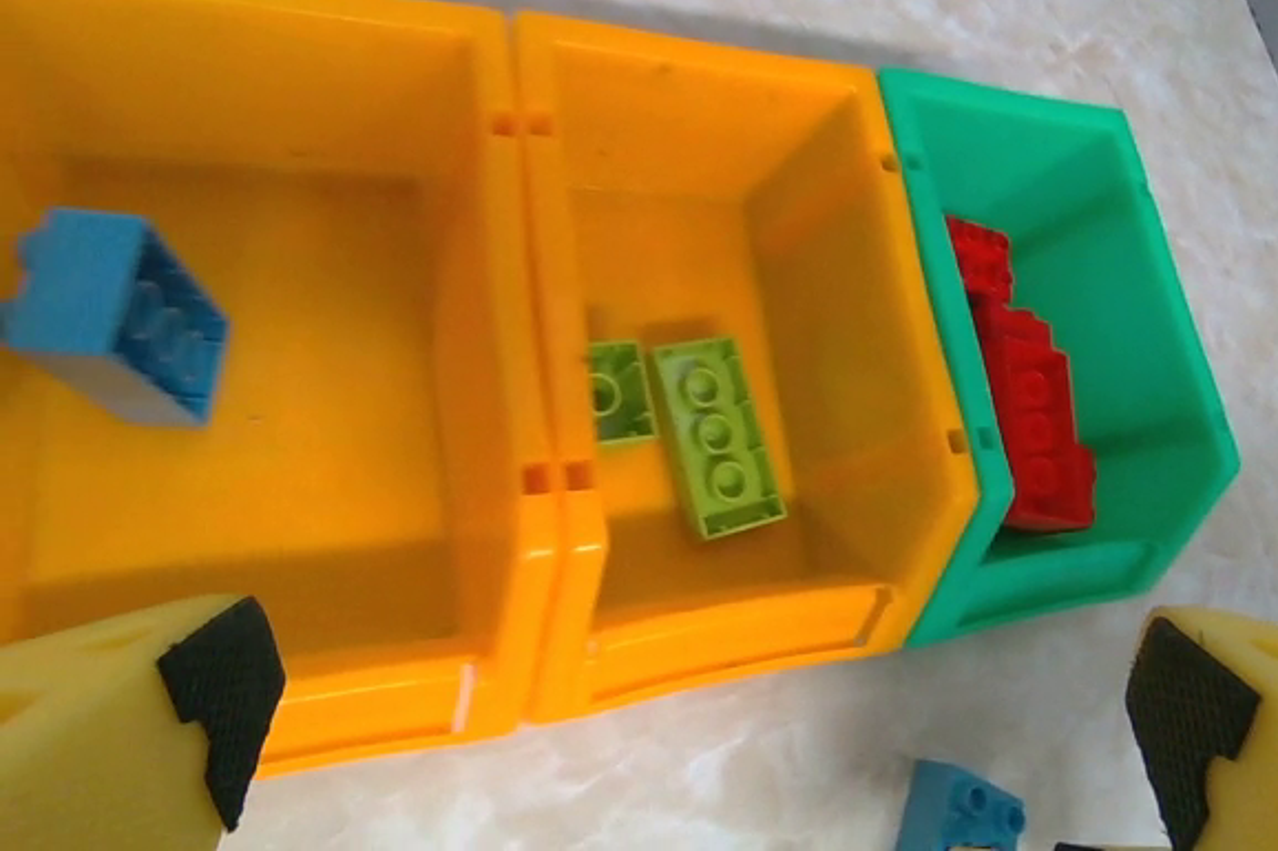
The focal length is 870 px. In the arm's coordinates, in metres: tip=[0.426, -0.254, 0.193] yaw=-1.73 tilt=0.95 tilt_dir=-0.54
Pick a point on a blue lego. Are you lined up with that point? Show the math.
Blue lego: at (124, 317)
Spot straight below the gripper: (440, 669)
Gap right in the image ~ -0.078 m
Gap up in the image ~ 0.068 m
Image right, in the arm's axes = (cos(yaw), sin(yaw)) = (cos(-1.73), sin(-1.73)) = (-0.159, -0.987)
Image up, in the arm's axes = (-sin(yaw), cos(yaw)) = (0.987, -0.159)
Move = gap right * image right + gap up * image up = -0.078 * (-0.159, -0.987) + 0.068 * (0.987, -0.159) = (0.080, 0.066) m
New position = tip + move = (0.426, -0.254) + (0.080, 0.066) = (0.506, -0.188) m
Length of the move = sqrt(0.080**2 + 0.066**2) = 0.104 m
Lined up (within 0.02 m)? 0.104 >= 0.02, so no
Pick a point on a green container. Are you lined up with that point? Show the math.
Green container: at (1064, 166)
Spot straight below the gripper: (440, 669)
Gap right in the image ~ 0.216 m
Gap up in the image ~ 0.188 m
Image right, in the arm's axes = (cos(yaw), sin(yaw)) = (cos(-1.73), sin(-1.73)) = (-0.159, -0.987)
Image up, in the arm's axes = (-sin(yaw), cos(yaw)) = (0.987, -0.159)
Move = gap right * image right + gap up * image up = 0.216 * (-0.159, -0.987) + 0.188 * (0.987, -0.159) = (0.151, -0.243) m
New position = tip + move = (0.426, -0.254) + (0.151, -0.243) = (0.577, -0.497) m
Length of the move = sqrt(0.151**2 + (-0.243)**2) = 0.286 m
Lined up (within 0.02 m)? 0.286 >= 0.02, so no
